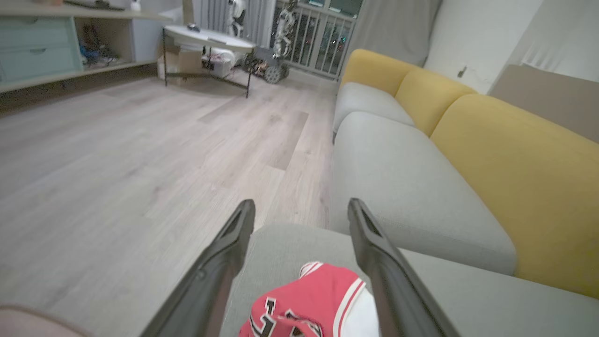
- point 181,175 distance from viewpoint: 1.1m
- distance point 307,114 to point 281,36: 1.3m
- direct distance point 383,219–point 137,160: 1.2m
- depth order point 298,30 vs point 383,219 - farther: Point 298,30
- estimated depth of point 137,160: 1.2m
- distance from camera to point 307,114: 2.3m
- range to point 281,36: 3.0m
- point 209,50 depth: 2.5m
